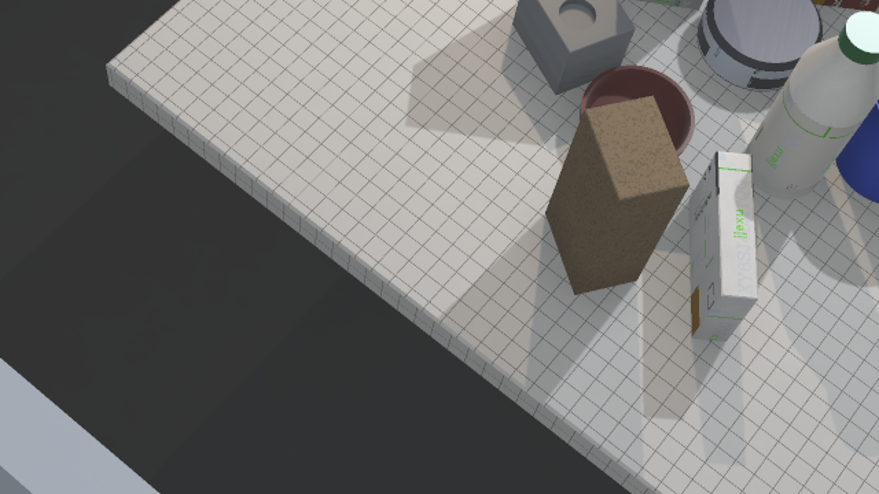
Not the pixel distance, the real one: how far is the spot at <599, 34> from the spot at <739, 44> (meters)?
0.107 m
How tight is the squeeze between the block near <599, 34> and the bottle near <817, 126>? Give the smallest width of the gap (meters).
0.106 m
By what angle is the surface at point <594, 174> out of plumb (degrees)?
0°
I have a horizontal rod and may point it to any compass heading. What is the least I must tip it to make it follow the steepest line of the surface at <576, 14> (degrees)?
0°
